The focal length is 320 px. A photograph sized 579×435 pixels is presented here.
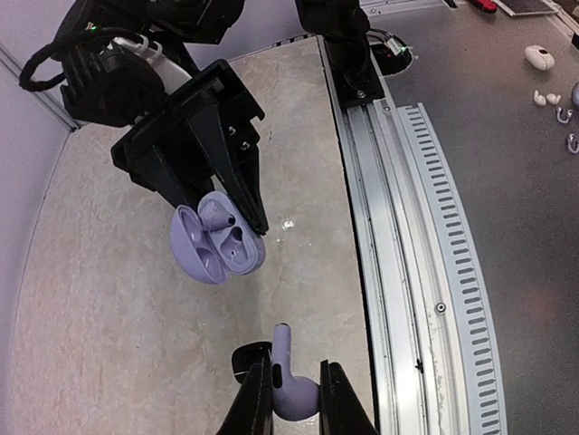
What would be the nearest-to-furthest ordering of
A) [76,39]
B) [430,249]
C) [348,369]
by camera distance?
[76,39]
[348,369]
[430,249]

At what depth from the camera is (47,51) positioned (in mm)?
107

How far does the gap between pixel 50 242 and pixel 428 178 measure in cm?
70.5

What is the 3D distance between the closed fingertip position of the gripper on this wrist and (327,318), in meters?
0.241

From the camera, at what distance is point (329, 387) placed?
0.076 meters

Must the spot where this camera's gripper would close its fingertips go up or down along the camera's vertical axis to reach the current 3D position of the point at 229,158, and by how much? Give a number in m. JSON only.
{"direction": "up", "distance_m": 0.084}

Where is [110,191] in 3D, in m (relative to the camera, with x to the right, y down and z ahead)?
(-0.338, -0.050, 0.537)

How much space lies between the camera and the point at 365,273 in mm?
335

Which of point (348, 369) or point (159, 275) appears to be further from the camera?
point (159, 275)

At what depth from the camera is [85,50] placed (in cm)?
10.7

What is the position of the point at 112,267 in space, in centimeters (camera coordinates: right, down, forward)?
(-28.3, 7.9, 45.2)

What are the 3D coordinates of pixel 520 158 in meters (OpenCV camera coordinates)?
(0.293, -0.076, 0.329)

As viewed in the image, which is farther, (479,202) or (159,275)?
(159,275)

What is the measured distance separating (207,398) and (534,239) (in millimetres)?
412

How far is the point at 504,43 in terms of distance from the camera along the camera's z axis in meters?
0.417

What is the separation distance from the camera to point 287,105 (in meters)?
0.488

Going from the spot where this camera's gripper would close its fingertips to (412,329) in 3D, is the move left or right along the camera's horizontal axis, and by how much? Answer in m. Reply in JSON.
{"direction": "right", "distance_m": 0.122}

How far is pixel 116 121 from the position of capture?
0.148 m

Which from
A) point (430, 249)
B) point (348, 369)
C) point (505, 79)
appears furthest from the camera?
point (505, 79)

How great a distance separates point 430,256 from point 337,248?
0.104 m

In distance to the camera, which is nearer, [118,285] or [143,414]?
[143,414]

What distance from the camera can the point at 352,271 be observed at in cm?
34.1

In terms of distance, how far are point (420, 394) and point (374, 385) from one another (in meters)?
0.048

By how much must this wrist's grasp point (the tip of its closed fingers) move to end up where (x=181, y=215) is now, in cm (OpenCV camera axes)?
(-5.9, -5.2, 6.8)

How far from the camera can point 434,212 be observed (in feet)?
1.111

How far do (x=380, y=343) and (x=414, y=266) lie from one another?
0.088 metres

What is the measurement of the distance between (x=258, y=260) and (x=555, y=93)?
0.507 m
